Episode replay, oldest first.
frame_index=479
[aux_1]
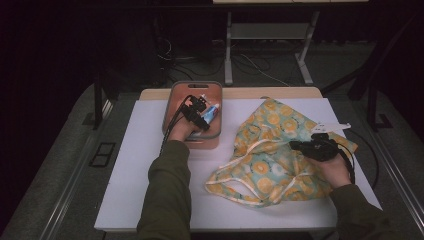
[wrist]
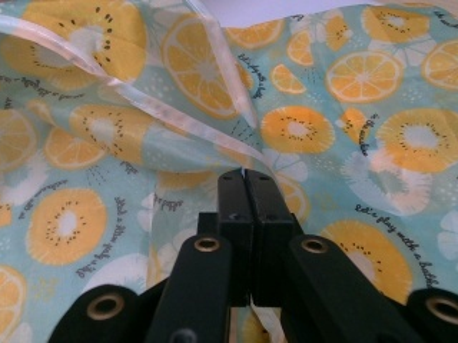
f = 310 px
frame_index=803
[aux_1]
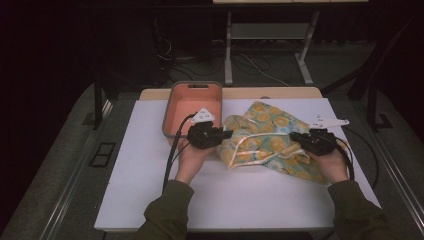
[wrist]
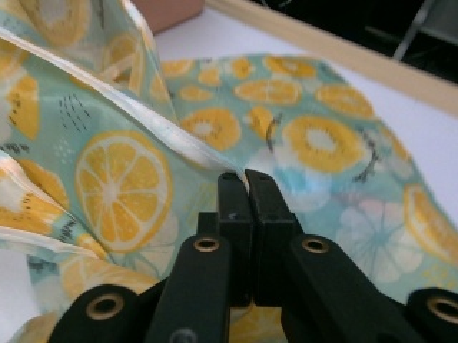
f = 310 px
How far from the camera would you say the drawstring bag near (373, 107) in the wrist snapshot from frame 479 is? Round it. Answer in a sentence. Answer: The estimated depth of the drawstring bag near (373, 107) in the wrist snapshot from frame 479 from the camera is 21 cm.
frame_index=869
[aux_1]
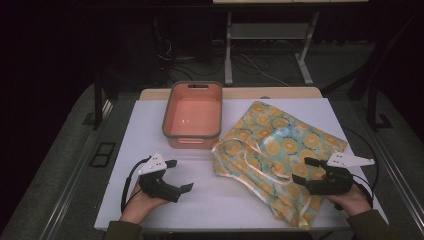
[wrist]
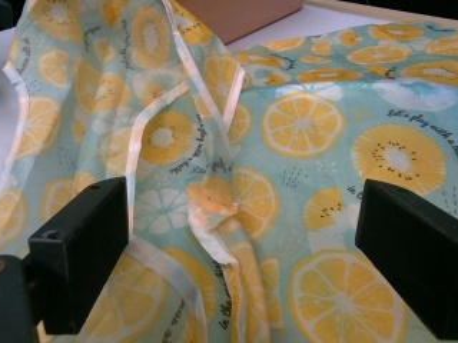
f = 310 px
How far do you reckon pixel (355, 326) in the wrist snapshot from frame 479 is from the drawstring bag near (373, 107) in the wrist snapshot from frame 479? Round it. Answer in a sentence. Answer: A string stretched from pixel (355, 326) in the wrist snapshot from frame 479 to the drawstring bag near (373, 107) in the wrist snapshot from frame 479 would measure 19 cm.
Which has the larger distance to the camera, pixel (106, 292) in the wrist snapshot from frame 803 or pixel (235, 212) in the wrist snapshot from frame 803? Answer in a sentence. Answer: Between pixel (106, 292) in the wrist snapshot from frame 803 and pixel (235, 212) in the wrist snapshot from frame 803, the greater distance from the camera belongs to pixel (235, 212) in the wrist snapshot from frame 803.
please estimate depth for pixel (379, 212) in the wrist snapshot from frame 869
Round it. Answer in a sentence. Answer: The camera is separated from pixel (379, 212) in the wrist snapshot from frame 869 by 9 cm.
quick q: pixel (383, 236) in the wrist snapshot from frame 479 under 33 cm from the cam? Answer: Yes.
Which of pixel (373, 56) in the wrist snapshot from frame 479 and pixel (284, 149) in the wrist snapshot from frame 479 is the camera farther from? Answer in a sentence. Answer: Given pixel (373, 56) in the wrist snapshot from frame 479 and pixel (284, 149) in the wrist snapshot from frame 479, the farther one from the lens is pixel (373, 56) in the wrist snapshot from frame 479.
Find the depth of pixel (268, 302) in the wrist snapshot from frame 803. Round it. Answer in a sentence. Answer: From the look of it, pixel (268, 302) in the wrist snapshot from frame 803 is 8 cm from the camera.
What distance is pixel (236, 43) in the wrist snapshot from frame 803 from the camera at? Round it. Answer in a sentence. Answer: Pixel (236, 43) in the wrist snapshot from frame 803 has a depth from the camera of 33 cm.
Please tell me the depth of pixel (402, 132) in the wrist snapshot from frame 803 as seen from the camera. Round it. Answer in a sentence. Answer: Seen from the camera, pixel (402, 132) in the wrist snapshot from frame 803 lies at a depth of 26 cm.
